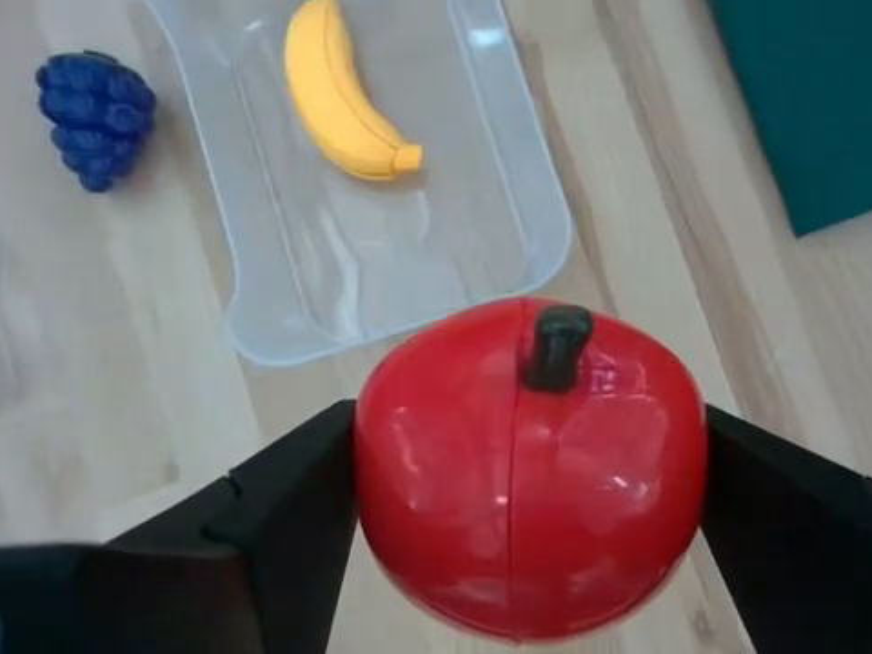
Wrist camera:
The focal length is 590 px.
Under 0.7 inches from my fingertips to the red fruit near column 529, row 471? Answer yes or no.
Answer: no
